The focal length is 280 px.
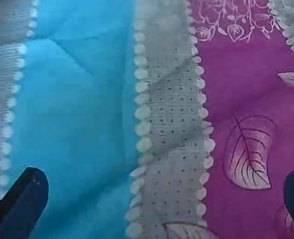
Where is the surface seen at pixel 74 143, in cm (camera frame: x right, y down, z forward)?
(-3.7, 1.2, 14.0)

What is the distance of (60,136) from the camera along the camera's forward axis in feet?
0.463

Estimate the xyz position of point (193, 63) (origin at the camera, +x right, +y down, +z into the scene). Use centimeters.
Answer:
(2.8, -3.4, 16.6)

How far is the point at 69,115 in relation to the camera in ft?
0.478

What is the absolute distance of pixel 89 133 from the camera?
0.470 feet

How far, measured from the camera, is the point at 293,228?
5.10 inches

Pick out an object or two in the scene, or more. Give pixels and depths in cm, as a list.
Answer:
- bedspread [92,90]: 15.3 cm

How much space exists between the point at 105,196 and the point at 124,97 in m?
0.055

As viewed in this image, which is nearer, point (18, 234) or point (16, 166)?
point (18, 234)

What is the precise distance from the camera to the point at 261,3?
0.642ft

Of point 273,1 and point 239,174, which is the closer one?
point 239,174

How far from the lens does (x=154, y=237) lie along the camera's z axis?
12.5 cm

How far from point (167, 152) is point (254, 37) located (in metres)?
0.104

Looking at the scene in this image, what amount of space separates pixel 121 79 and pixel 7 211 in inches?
3.93

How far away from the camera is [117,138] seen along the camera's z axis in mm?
143

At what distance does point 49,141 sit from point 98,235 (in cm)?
5.4

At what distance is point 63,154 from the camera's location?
0.138 m

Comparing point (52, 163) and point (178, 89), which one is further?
point (178, 89)
